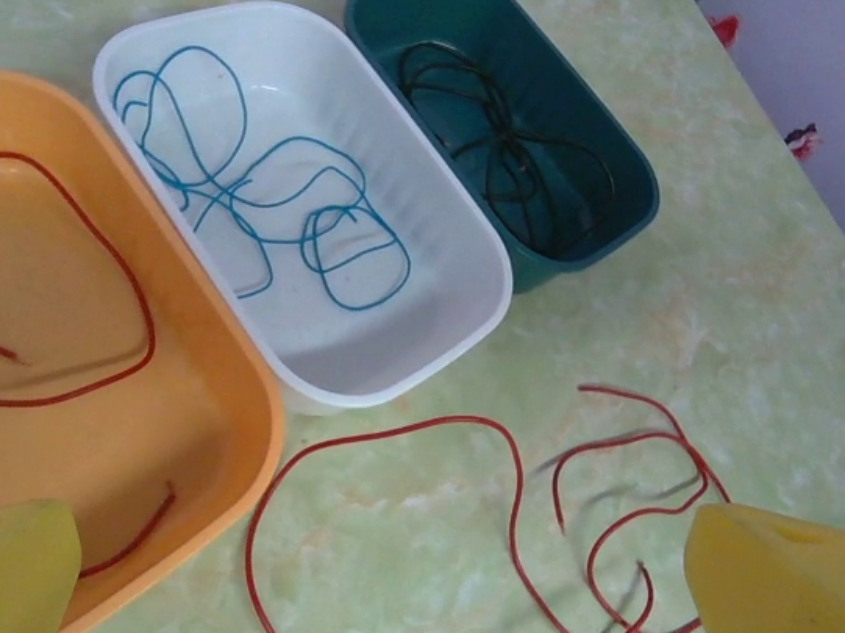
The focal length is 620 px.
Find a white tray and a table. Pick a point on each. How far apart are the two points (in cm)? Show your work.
White tray: pixel (483, 280), depth ≈ 36.3 cm
Table: pixel (748, 321), depth ≈ 51.7 cm
Gap in the image plane ≈ 25.6 cm
Depth gap = 51.7 - 36.3 = 15.4 cm
Straight-line distance = √(gap in the image plane² + depth gap²) = √(25.6² + 15.4²) = 29.9 cm
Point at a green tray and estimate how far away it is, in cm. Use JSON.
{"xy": [623, 163], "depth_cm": 45.5}
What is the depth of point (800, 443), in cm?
47.7
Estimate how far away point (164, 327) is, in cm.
32.6
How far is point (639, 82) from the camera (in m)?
0.61
